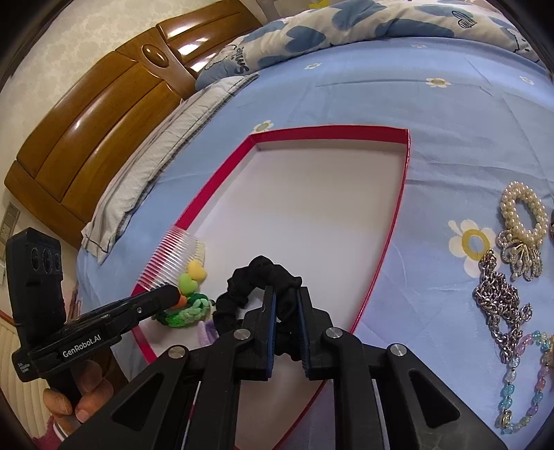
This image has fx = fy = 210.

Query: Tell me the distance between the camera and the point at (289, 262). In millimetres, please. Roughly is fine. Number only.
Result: 168
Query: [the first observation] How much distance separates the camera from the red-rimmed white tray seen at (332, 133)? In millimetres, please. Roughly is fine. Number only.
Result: 212
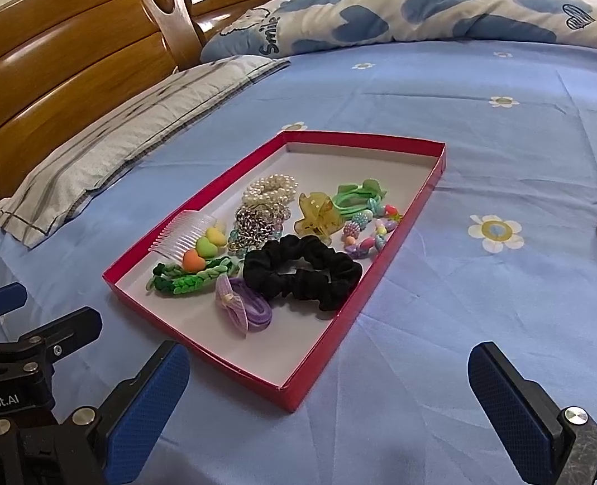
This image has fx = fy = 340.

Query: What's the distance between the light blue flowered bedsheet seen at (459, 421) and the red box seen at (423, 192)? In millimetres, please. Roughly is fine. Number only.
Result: 184
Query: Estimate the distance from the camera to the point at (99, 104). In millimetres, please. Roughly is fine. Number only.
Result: 833
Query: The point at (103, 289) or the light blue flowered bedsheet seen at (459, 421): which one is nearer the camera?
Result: light blue flowered bedsheet seen at (459, 421)
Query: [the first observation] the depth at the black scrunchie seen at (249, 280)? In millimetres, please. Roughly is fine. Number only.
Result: 144
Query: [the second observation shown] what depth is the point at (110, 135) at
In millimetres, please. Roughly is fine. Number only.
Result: 573
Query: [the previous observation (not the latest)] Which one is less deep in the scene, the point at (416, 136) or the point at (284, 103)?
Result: point at (416, 136)
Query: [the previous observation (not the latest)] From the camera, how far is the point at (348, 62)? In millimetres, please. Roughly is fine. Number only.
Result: 364
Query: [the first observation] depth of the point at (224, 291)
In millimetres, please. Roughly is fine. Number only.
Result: 178
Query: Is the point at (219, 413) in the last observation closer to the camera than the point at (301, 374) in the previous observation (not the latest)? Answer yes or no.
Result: no
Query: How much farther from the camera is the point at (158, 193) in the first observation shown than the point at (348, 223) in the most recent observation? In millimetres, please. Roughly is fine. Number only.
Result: 118
